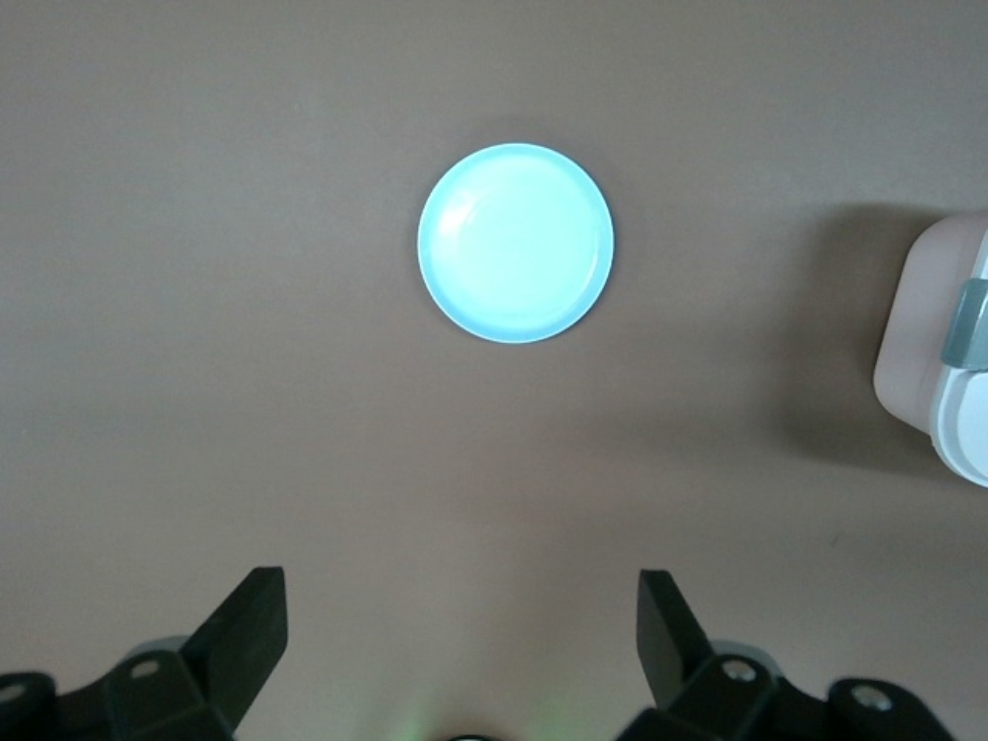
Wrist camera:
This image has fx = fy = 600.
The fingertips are 44.7cm off the tabletop.
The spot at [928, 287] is 7.1cm above the tabletop.
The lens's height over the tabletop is 59.5cm.
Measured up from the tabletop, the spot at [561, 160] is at 1.5cm.
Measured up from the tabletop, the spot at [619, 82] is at 0.0cm.
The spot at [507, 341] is 1.6cm above the tabletop.
